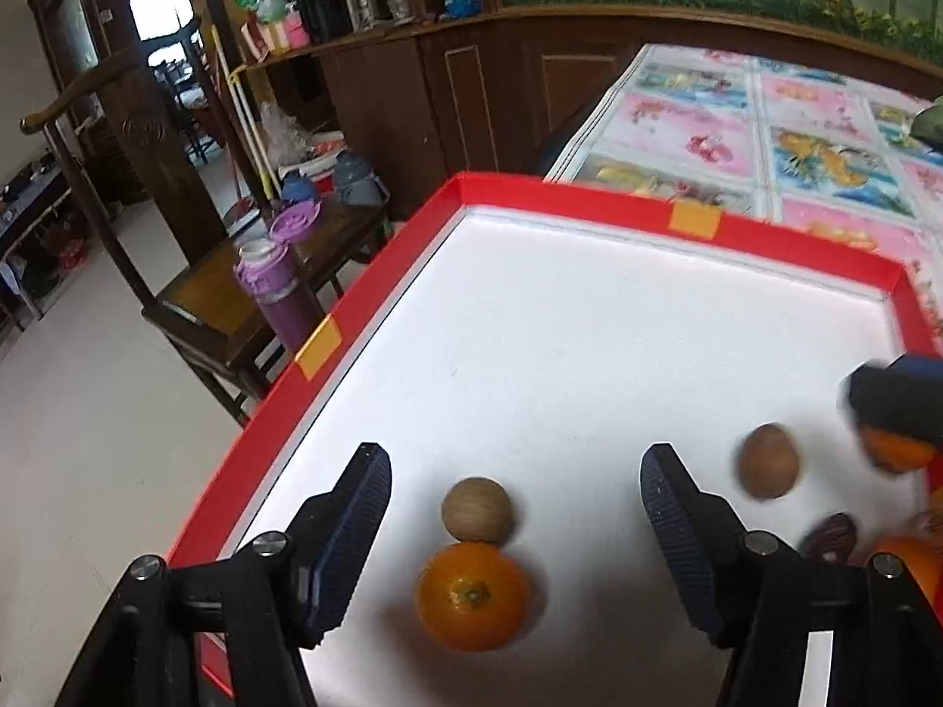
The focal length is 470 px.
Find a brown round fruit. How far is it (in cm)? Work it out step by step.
Pixel: (476, 511)
Endpoints: (441, 506), (513, 512)
Apparent size = sqrt((513 - 441)**2 + (512 - 506)**2) = 72 px
Actual size ~ 2.2 cm
Distance = focal length * actual size / apparent size = 470 * 2.2 / 72 = 14.4 cm
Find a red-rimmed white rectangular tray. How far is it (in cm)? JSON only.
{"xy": [535, 333], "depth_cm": 20.4}
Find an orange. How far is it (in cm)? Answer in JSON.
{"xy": [473, 592], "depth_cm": 10.6}
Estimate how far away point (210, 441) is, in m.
1.098
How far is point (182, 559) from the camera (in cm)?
11.7
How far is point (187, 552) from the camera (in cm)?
11.9
